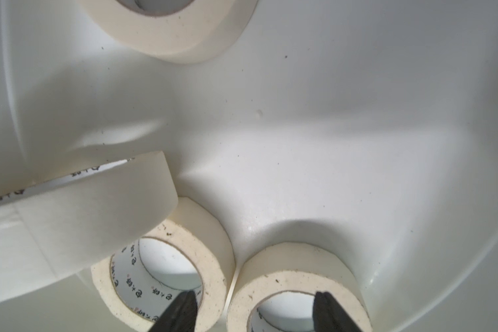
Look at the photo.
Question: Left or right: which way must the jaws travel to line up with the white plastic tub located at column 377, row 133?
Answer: Hmm, right.

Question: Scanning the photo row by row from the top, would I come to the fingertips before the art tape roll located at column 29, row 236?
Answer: No.

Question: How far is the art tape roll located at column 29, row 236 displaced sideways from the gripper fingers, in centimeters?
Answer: Around 10.4 centimeters left.

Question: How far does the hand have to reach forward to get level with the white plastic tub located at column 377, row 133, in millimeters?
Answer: 101 millimeters in the pointing direction.

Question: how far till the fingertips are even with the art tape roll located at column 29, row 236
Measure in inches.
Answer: Looks like 0.6 inches.

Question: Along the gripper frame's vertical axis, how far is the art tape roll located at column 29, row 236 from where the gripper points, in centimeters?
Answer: You'd move 2.1 centimeters up.

